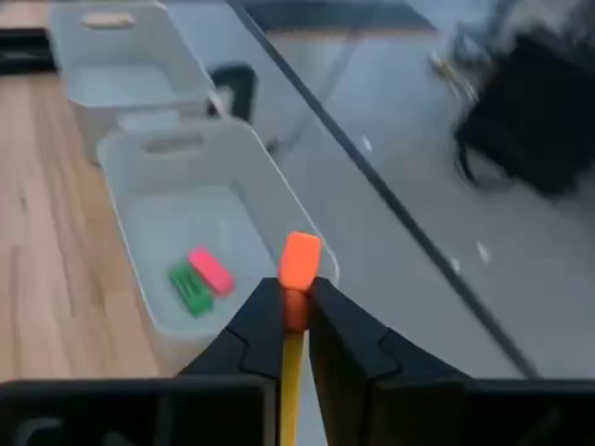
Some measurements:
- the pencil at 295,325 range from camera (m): 0.10
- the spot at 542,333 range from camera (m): 1.48
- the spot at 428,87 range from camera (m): 2.45
